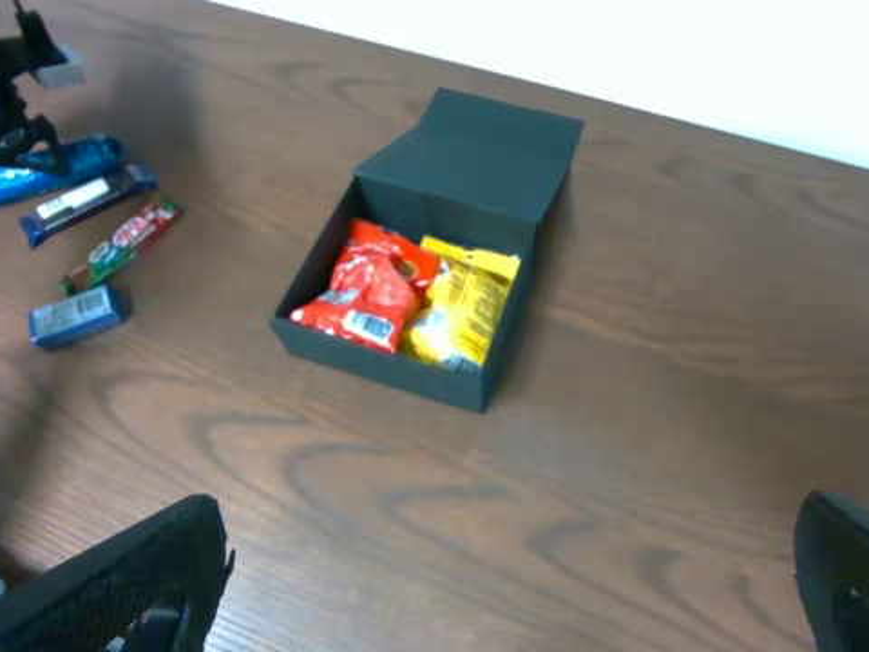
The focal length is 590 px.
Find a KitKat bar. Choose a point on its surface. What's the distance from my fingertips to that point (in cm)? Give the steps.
Where the fingertips would meet: at (499, 538), depth ≈ 9.5 cm
KitKat bar: at (158, 216), depth ≈ 64.7 cm
Forward = object depth - fingertip depth = 64.7 - 9.5 = 55.2 cm
Right of the fingertips ≈ -38.0 cm
Down from the fingertips ≈ -15.3 cm
Distance = sqrt(forward^2 + right^2 + down^2) = sqrt(55.2^2 + (-38.0)^2 + (-15.3)^2) = 68.7 cm
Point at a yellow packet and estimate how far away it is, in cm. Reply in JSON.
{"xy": [448, 335], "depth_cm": 54.7}
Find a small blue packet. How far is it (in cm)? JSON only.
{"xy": [82, 316], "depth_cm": 57.0}
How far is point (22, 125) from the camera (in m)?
0.579
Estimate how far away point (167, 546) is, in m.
0.083
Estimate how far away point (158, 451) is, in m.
0.532
